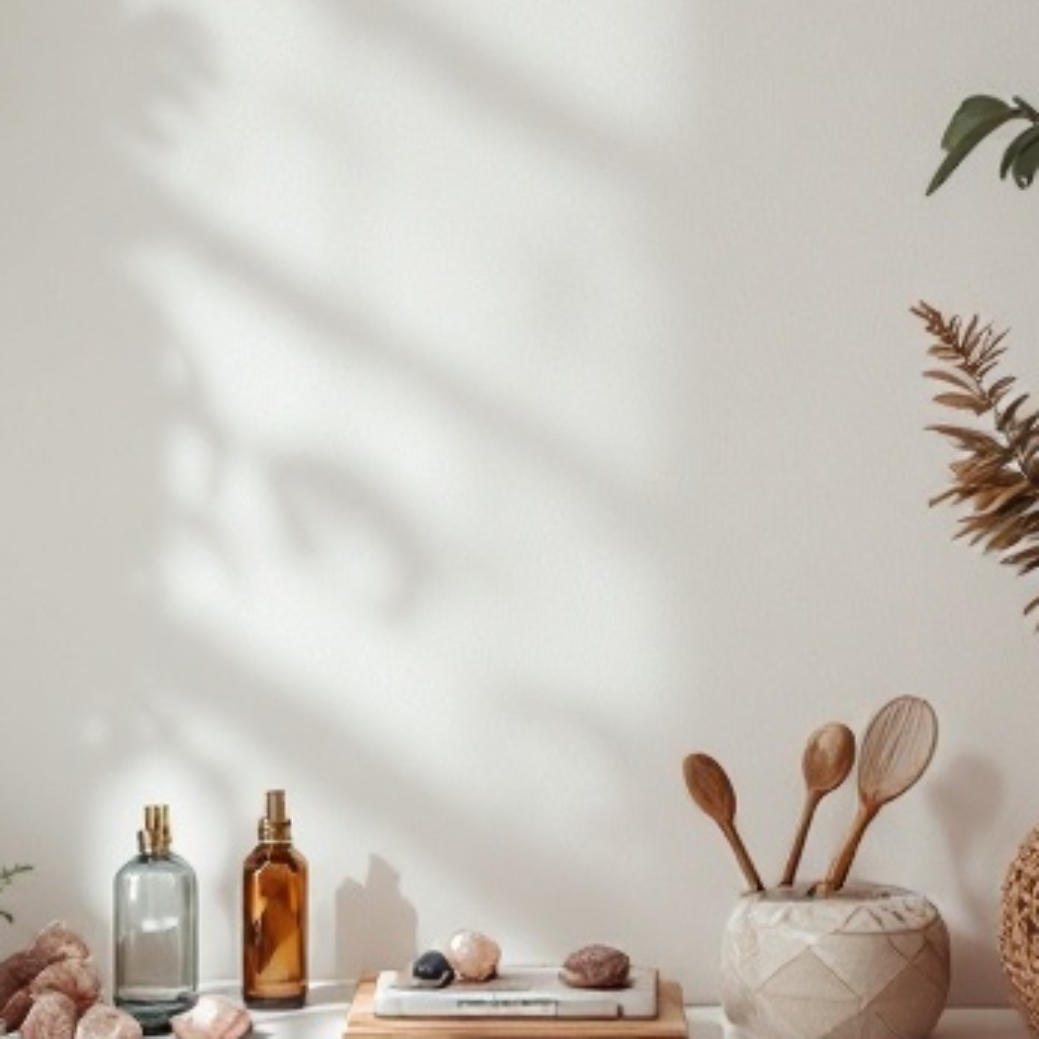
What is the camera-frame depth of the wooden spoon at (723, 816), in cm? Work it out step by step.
Edge pixels: (684, 757), (765, 891)
True size across the view ≈ 14.7 cm
Size in the image = √((765 − 684)² + (891 − 757)²) = 157 px
Focal length ≈ 2740 px
Distance from the camera = focal length × true size ÷ size in the image = 2740 × 14.7 ÷ 157 = 256.5 cm
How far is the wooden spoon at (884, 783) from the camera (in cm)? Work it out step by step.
Edge pixels: (900, 697), (842, 891)
True size across the view ≈ 19.4 cm
Size in the image = √((900 − 842)² + (891 − 697)²) = 202 px
Distance from the camera = focal length × true size ÷ size in the image = 2740 × 19.4 ÷ 202 = 263.1 cm
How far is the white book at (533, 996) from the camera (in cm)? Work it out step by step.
Edge pixels: (373, 991), (658, 995)
True size across the view ≈ 26.1 cm
Size in the image = √((658 − 373)² + (995 − 991)²) = 285 px
Distance from the camera = focal length × true size ÷ size in the image = 2740 × 26.1 ÷ 285 = 250.9 cm
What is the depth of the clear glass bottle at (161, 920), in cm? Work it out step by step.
Edge pixels: (156, 804), (155, 1034)
True size across the view ≈ 22.1 cm
Size in the image = √((156 − 155)² + (1034 − 804)²) = 230 px
Distance from the camera = focal length × true size ÷ size in the image = 2740 × 22.1 ÷ 230 = 263.3 cm
